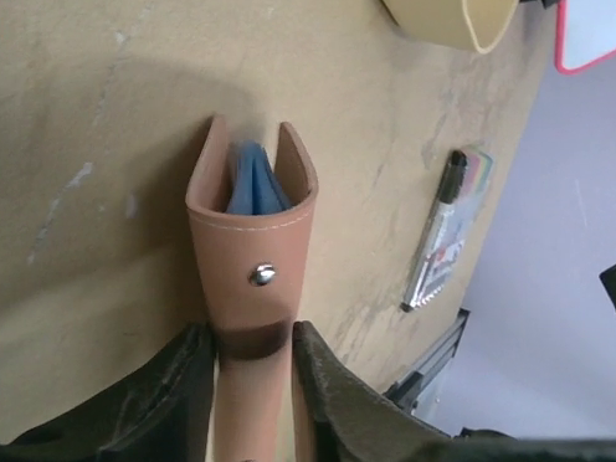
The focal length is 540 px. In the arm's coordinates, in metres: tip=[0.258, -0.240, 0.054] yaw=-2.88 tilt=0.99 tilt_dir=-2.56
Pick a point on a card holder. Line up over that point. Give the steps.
Card holder: at (251, 247)
Going straight down, the gripper lands at: (252, 333)
Offset right in the image: about -0.004 m
Offset up in the image: about 0.031 m
Image right, in the arm's axes = (cos(yaw), sin(yaw)) = (cos(-2.88), sin(-2.88)) = (-0.966, -0.259)
Image up, in the arm's axes = (-sin(yaw), cos(yaw)) = (0.259, -0.966)
Move = offset right * image right + offset up * image up = -0.004 * (-0.966, -0.259) + 0.031 * (0.259, -0.966) = (0.012, -0.029) m
New position = tip + move = (0.258, -0.240) + (0.012, -0.029) = (0.270, -0.269) m
Distance to move = sqrt(0.012^2 + (-0.029)^2) = 0.031 m
Lined up before the move (within 0.02 m)? 0.031 >= 0.02, so no
